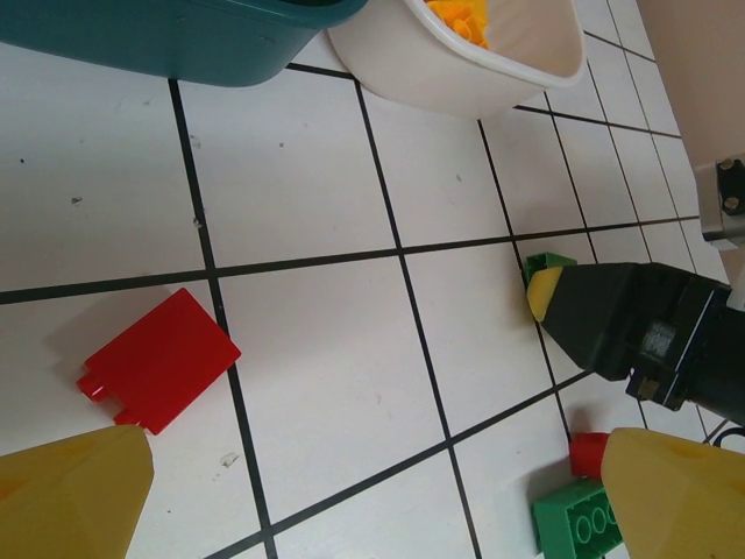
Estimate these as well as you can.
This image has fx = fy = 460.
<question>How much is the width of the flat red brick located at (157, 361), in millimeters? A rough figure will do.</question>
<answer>39 mm</answer>
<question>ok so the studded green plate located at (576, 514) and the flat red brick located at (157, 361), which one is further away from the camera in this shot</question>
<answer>The studded green plate</answer>
